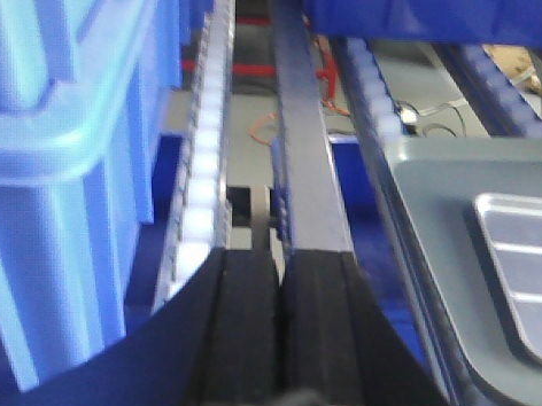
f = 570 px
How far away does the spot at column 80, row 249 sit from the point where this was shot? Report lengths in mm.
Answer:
Roughly 242 mm.
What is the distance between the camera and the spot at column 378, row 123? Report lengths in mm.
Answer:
Somewhere near 526 mm.
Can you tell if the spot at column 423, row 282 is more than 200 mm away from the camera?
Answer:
Yes
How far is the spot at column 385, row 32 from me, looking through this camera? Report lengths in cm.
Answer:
Somewhere near 68.0 cm.
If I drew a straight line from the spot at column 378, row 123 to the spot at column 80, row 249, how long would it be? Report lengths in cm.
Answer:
They're about 35.0 cm apart.
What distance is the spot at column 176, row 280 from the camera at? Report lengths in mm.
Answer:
343 mm, roughly.
